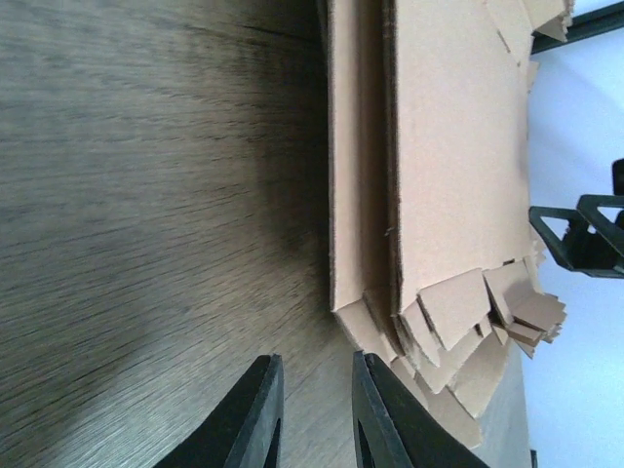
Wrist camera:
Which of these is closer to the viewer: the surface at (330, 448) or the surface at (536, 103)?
The surface at (330, 448)
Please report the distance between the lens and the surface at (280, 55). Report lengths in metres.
0.152 metres
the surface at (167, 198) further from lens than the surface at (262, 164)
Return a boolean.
False
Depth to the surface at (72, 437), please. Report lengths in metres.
0.081 metres
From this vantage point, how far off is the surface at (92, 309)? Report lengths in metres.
0.086 metres
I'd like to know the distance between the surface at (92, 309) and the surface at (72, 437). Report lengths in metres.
0.027 metres
